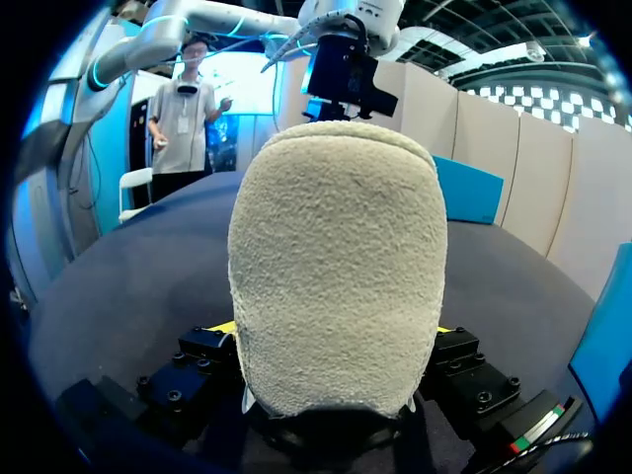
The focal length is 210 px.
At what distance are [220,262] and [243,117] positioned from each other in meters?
2.058

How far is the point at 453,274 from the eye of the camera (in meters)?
0.225

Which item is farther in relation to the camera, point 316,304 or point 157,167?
point 157,167

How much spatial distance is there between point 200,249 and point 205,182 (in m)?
0.539

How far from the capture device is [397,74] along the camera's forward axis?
1.379 m

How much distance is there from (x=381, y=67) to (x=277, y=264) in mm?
2161

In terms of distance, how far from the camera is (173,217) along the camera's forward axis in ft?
1.027

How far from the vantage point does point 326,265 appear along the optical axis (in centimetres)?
5.2

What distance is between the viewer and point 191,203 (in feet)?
1.287

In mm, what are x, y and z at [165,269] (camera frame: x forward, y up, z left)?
(178, -29, 184)

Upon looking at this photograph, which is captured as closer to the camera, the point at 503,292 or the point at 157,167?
the point at 503,292

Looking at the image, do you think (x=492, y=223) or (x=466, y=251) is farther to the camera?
(x=492, y=223)

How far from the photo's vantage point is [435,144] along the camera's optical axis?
1774 millimetres

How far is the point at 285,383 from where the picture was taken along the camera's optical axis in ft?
0.167

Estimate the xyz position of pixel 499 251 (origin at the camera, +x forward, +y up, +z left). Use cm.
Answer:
(30.4, -1.6, -32.7)

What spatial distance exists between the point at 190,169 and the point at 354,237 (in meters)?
1.422

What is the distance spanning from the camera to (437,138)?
1748 mm
